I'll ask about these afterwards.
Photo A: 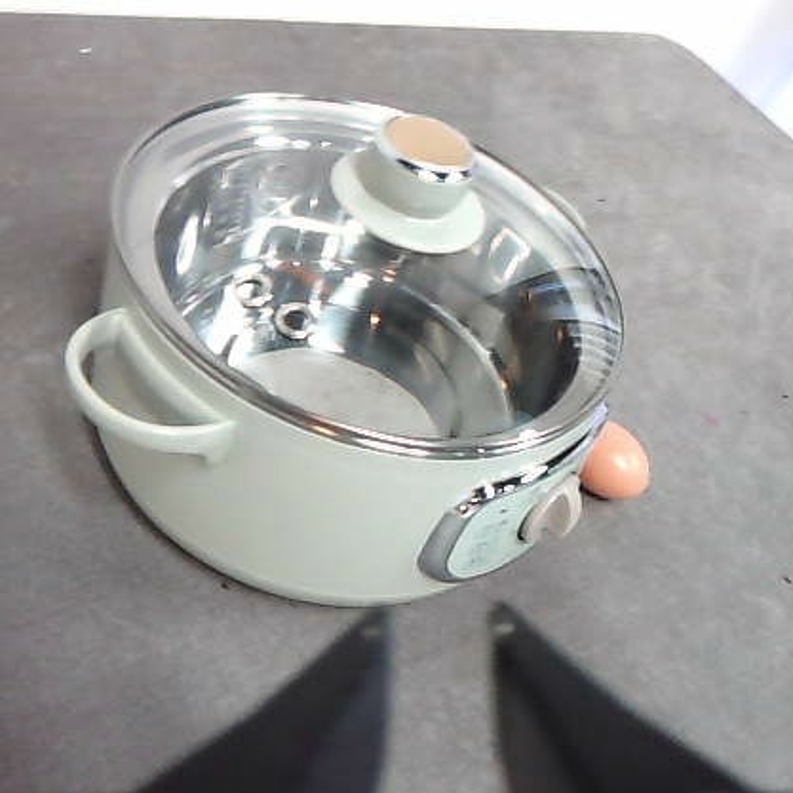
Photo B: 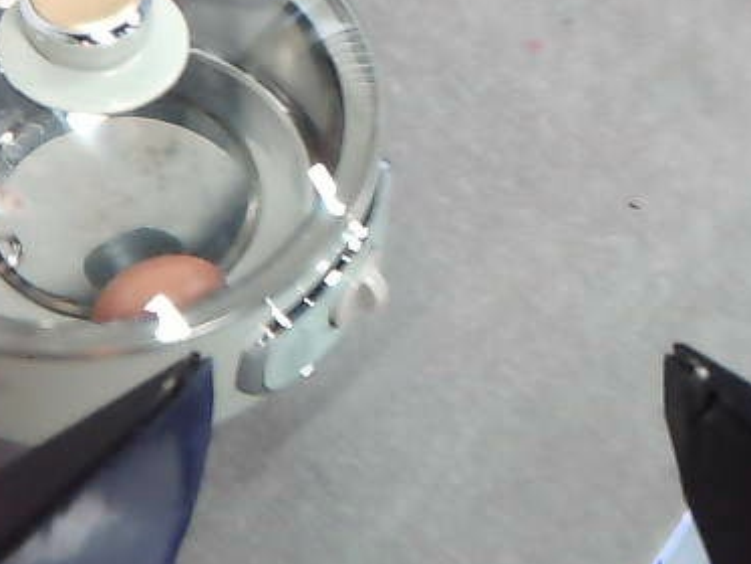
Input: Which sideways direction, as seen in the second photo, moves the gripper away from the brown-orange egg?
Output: Right.
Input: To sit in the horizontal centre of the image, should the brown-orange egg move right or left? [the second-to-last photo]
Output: Left.
